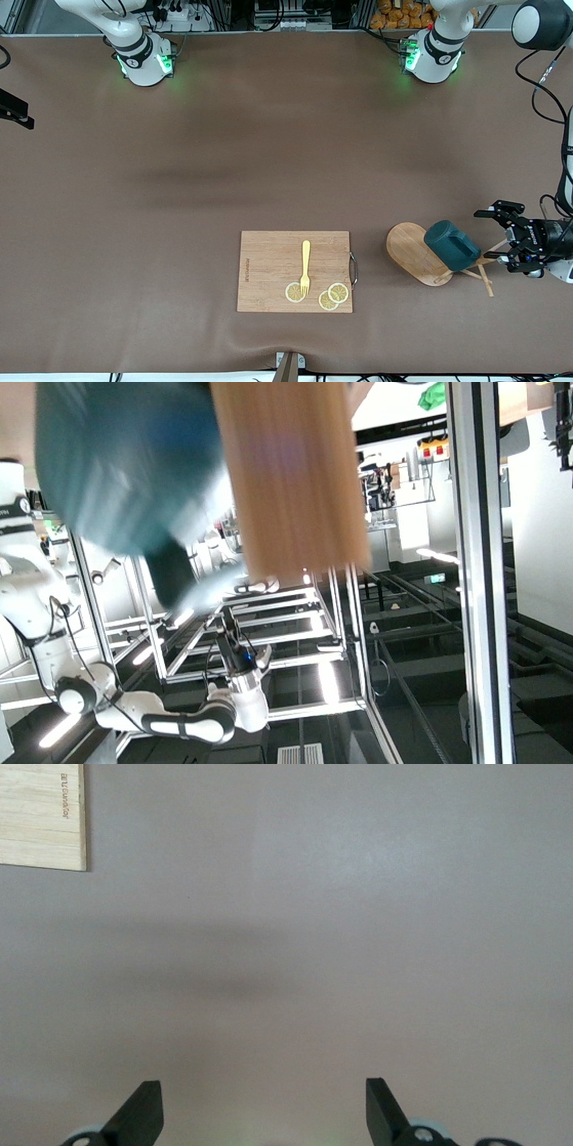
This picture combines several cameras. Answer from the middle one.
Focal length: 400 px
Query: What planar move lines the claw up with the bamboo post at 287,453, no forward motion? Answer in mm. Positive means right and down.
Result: 15, -95
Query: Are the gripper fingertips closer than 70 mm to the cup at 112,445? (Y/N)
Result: N.
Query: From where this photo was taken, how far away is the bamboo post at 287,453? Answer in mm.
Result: 64
